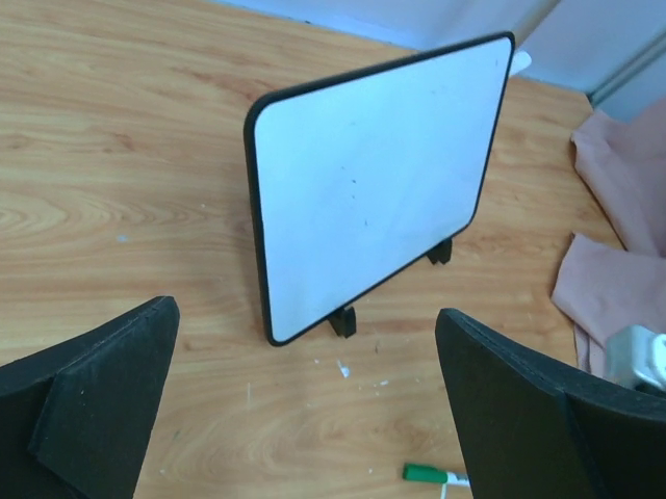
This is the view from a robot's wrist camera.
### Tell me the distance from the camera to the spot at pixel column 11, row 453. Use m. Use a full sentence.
Seen from the camera, the spot at pixel column 11, row 453 lies at a depth of 0.064 metres.

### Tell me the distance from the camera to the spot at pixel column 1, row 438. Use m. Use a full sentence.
Seen from the camera, the spot at pixel column 1, row 438 lies at a depth of 0.062 metres.

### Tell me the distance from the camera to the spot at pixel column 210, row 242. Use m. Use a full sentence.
Seen from the camera, the spot at pixel column 210, row 242 lies at a depth of 0.416 metres.

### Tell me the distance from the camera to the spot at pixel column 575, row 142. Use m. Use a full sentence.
Seen from the camera, the spot at pixel column 575, row 142 lies at a depth of 0.749 metres.

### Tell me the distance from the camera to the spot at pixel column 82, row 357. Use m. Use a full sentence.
Seen from the camera, the spot at pixel column 82, row 357 lies at a depth of 0.087 metres.

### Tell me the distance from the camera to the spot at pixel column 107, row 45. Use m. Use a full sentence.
Seen from the camera, the spot at pixel column 107, row 45 lies at a depth of 0.468 metres.

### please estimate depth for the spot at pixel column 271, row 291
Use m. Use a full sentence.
The camera sees the spot at pixel column 271, row 291 at a depth of 0.335 metres.

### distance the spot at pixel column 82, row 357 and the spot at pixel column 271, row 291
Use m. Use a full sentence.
The Euclidean distance from the spot at pixel column 82, row 357 to the spot at pixel column 271, row 291 measures 0.248 metres.

